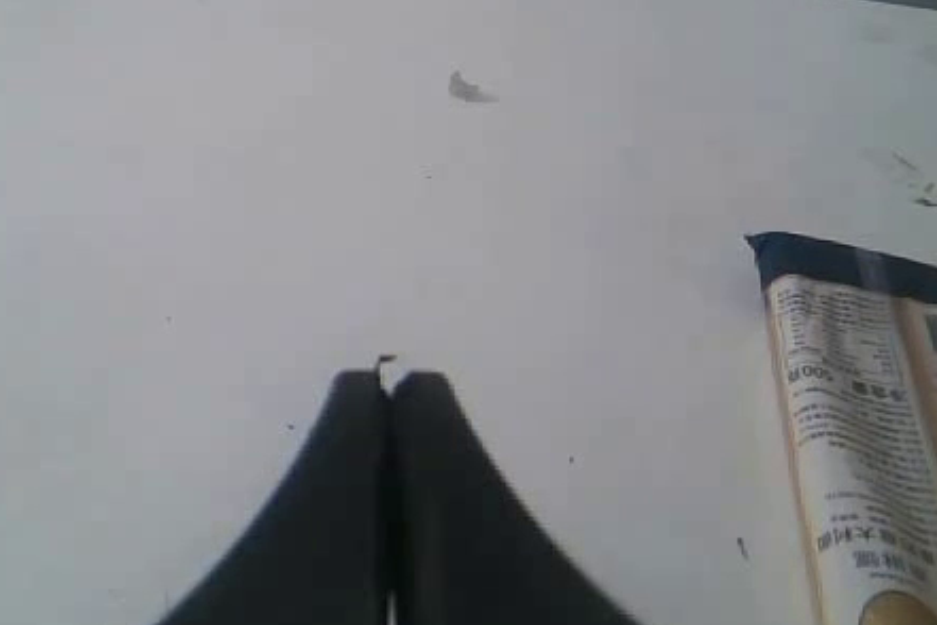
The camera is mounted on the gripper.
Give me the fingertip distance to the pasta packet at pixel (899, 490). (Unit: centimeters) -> 25.1 cm.
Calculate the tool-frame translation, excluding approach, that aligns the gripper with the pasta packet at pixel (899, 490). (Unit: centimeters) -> 15.1 cm to the right, 12.5 cm down.
